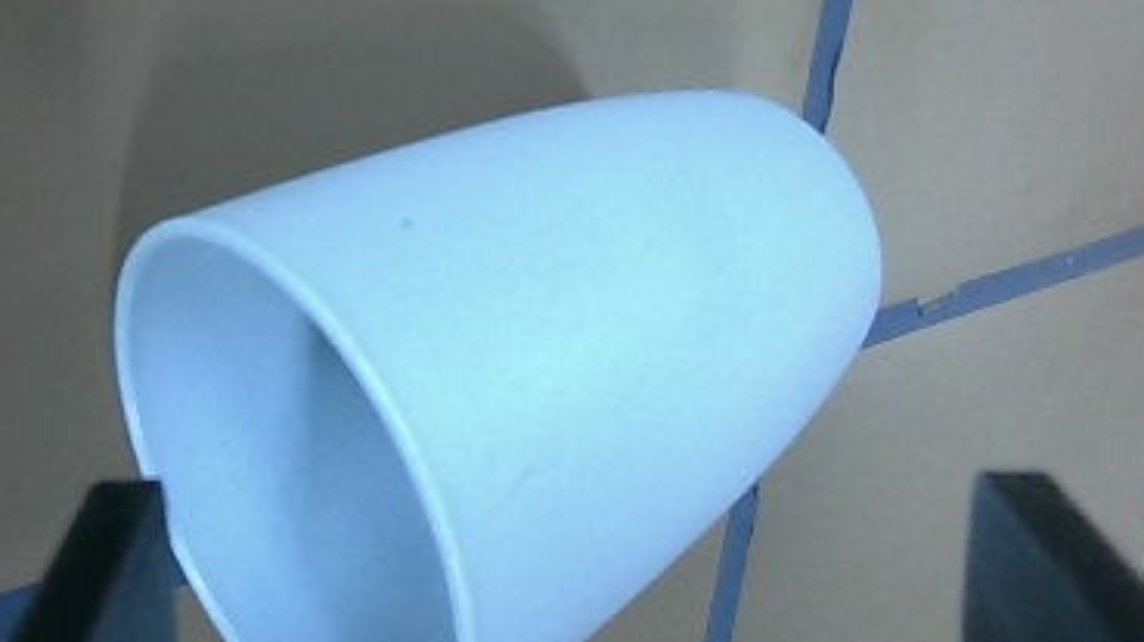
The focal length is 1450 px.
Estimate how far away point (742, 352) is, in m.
0.205
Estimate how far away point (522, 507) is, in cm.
17.1
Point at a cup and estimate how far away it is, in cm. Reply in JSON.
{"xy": [451, 383], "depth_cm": 16.9}
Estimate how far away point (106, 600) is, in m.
0.120
